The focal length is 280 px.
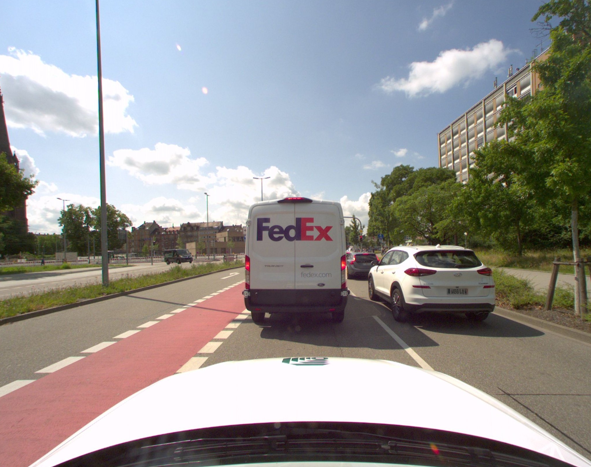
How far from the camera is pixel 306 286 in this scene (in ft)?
16.9

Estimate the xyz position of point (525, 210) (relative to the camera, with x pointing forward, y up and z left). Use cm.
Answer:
(1613, 128, -1330)

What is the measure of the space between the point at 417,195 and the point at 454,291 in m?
28.5

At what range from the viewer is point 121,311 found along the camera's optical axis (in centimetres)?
728

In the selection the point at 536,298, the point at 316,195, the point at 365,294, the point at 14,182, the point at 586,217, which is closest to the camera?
the point at 316,195

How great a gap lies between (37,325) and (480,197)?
63.2 feet

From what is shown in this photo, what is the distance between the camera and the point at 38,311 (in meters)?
6.96

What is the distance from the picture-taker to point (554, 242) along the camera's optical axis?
24.8 meters

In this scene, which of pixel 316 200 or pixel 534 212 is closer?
pixel 316 200

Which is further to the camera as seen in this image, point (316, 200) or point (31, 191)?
point (31, 191)

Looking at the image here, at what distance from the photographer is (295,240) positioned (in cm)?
535

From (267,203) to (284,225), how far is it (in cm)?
53

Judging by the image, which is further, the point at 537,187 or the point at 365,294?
the point at 365,294

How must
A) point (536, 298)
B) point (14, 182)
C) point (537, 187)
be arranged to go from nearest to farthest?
point (537, 187) → point (536, 298) → point (14, 182)

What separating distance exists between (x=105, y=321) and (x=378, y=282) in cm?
675

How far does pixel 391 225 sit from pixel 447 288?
1463cm

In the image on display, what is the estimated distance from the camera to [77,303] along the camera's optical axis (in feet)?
26.3

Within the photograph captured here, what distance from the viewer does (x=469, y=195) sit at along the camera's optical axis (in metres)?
16.9

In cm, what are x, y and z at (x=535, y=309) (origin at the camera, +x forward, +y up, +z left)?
(624, -171, -550)

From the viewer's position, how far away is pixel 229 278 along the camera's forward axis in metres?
15.8

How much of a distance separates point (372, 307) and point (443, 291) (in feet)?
7.89

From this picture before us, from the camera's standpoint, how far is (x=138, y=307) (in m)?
7.87

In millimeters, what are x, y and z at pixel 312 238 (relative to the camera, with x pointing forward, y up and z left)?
(5305, -98, -327)
